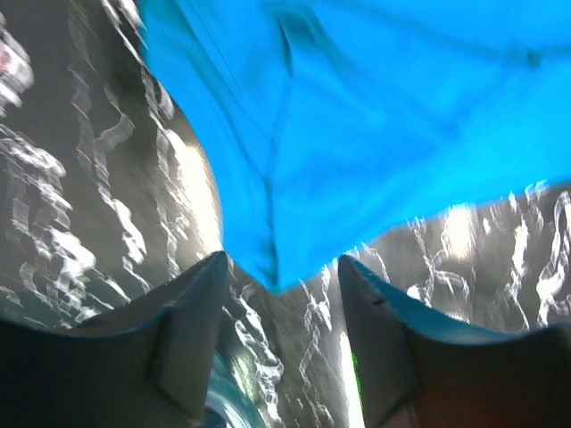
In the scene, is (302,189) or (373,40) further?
(302,189)

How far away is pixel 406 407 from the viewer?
0.066 meters

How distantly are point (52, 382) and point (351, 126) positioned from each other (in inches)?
10.00

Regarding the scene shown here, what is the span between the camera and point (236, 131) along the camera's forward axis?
26.3 centimetres

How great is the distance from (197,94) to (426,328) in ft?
0.764

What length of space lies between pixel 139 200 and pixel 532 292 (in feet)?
1.230

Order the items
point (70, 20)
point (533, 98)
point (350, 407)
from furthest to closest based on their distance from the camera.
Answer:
point (350, 407) → point (533, 98) → point (70, 20)

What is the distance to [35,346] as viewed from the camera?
39 mm

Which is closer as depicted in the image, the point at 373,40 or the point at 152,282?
the point at 373,40

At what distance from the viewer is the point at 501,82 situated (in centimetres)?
25.9

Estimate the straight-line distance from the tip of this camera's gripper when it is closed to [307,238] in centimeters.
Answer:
14.4

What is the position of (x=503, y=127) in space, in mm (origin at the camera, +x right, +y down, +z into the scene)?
(169, -70, 269)

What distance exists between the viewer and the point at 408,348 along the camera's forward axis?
0.200 feet

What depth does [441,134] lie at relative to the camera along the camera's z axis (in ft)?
0.883

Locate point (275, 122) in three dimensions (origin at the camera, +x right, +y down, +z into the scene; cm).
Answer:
(-0.9, -7.2, 26.3)

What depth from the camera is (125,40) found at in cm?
24.0

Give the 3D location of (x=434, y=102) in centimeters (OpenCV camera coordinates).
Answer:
(11.1, -8.7, 26.1)

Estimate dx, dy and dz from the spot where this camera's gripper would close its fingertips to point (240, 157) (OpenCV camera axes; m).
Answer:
(-0.034, -0.066, 0.121)

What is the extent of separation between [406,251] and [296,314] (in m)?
0.117

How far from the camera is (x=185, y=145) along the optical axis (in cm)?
26.8

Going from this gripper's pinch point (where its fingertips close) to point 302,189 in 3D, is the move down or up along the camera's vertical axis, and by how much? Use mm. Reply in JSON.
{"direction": "up", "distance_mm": 42}

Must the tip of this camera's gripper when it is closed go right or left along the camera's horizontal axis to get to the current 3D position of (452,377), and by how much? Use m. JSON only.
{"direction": "right", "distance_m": 0.026}

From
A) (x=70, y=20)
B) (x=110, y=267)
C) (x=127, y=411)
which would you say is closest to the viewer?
(x=127, y=411)

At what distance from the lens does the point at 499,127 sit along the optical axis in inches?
10.58

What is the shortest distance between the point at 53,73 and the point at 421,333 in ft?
0.949

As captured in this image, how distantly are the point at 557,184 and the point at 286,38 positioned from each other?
0.851ft

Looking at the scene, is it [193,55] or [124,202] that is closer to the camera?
[193,55]
